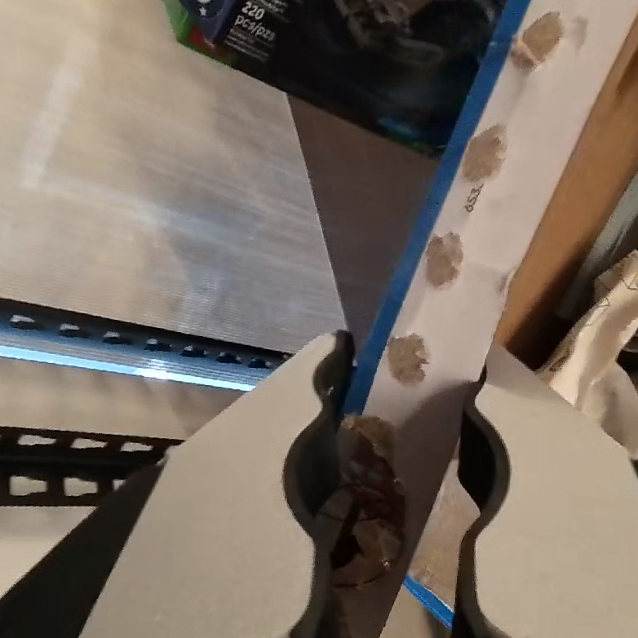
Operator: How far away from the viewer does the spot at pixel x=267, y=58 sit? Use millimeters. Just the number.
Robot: 464
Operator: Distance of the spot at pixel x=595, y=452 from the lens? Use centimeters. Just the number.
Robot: 9
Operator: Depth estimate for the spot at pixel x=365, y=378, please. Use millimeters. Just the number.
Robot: 115
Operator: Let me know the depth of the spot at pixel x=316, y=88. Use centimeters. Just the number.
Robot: 49
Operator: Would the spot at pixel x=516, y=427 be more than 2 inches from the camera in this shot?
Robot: yep
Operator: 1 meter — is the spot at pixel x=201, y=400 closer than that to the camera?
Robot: yep
